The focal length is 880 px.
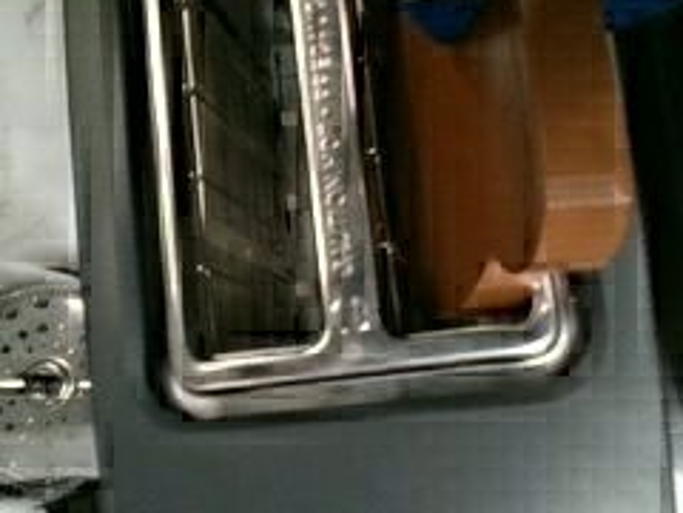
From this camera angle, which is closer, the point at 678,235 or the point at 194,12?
the point at 678,235

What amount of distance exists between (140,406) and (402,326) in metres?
0.066

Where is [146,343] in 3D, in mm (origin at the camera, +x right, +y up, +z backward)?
(-48, -21, -214)

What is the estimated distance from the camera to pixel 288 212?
35.5cm

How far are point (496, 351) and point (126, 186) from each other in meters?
0.099

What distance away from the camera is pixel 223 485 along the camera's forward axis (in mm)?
206

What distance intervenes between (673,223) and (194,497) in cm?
14.2

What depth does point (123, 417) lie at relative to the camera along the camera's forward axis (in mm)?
211

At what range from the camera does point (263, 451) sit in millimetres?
206

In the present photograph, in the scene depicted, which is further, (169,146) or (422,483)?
(169,146)

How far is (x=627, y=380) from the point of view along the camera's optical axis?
191 millimetres

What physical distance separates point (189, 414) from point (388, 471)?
0.166ft

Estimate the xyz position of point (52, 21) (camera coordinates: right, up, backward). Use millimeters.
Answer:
(-142, 116, -433)

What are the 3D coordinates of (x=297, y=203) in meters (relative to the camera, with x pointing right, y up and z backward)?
(-0.018, 0.022, -0.361)

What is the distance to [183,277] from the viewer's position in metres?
0.220

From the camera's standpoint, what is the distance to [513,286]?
187mm

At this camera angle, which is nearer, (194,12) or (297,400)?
(297,400)

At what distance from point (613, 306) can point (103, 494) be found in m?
0.126

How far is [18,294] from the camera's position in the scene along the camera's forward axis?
0.300 meters

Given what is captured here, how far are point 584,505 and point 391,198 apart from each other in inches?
3.35

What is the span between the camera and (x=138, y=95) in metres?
0.224

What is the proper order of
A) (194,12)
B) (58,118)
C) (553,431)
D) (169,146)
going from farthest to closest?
1. (58,118)
2. (194,12)
3. (169,146)
4. (553,431)

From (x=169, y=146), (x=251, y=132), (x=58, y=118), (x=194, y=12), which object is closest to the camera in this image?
(x=169, y=146)
